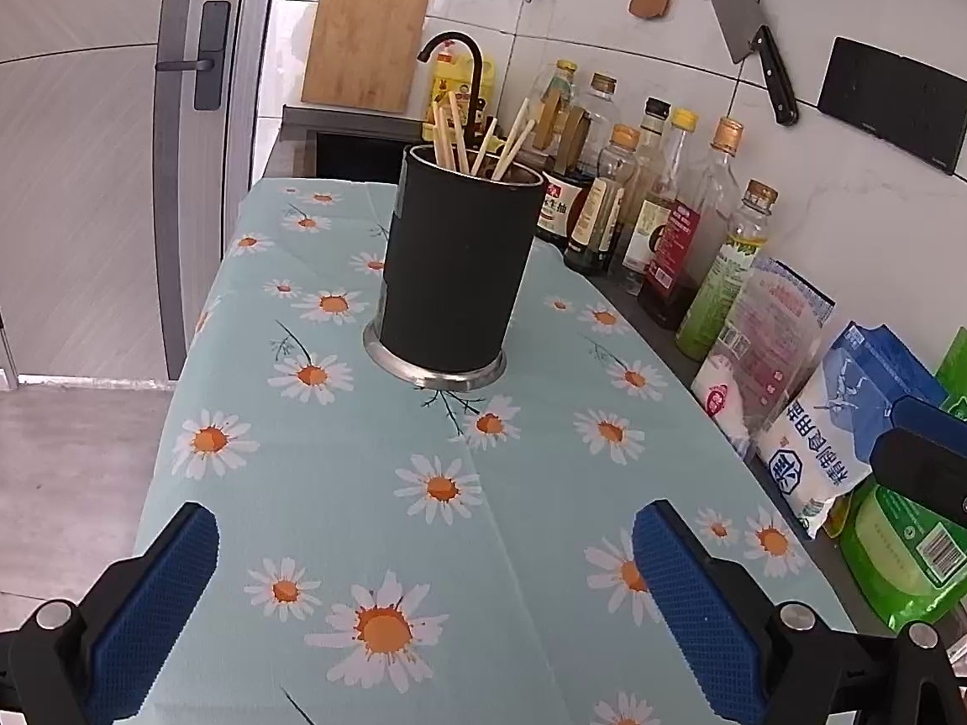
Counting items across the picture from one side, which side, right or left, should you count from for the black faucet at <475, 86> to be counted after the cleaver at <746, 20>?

Right.

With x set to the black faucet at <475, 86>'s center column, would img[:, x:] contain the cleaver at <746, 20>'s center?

Yes.

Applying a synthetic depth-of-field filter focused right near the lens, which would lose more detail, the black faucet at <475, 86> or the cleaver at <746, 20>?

The black faucet.

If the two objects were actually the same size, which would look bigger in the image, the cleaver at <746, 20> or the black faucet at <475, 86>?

The cleaver.

